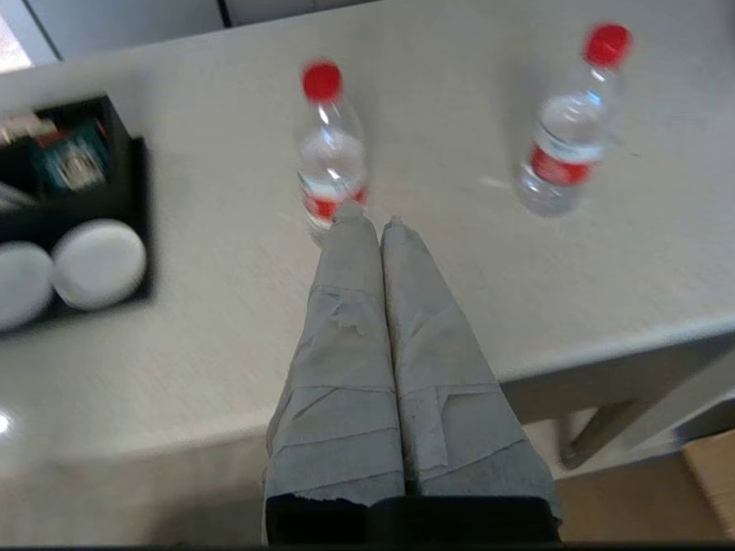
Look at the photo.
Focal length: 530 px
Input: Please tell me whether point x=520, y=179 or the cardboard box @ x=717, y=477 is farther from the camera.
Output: cardboard box @ x=717, y=477
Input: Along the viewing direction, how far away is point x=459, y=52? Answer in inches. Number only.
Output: 27.7
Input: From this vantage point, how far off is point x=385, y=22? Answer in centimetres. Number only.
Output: 73.2
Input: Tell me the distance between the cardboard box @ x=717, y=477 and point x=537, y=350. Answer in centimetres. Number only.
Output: 82.5
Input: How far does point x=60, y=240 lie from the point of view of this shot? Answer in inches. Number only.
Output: 21.5
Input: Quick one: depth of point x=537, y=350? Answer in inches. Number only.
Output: 19.9
